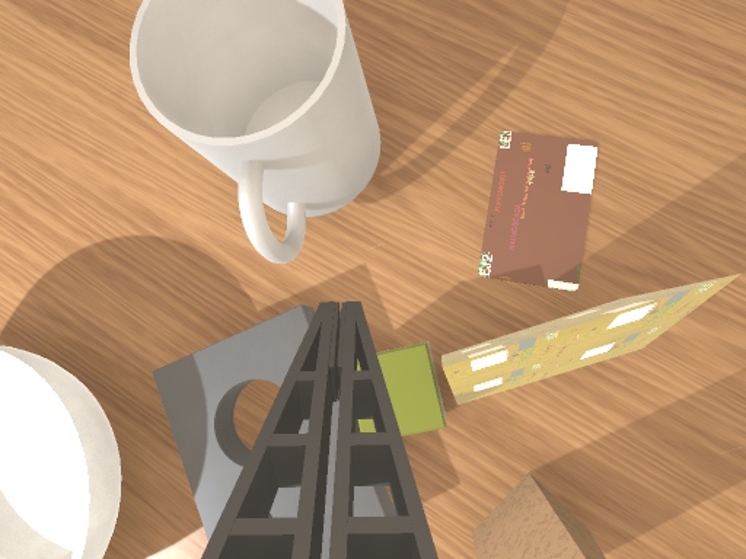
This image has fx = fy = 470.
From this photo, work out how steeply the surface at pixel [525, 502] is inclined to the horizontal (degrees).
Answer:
90
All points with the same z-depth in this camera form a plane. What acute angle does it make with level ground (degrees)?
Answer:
11
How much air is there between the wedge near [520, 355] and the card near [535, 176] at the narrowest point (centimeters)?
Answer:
1.2
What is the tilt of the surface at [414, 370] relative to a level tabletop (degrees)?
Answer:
0
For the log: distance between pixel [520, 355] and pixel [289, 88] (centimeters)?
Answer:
21.4
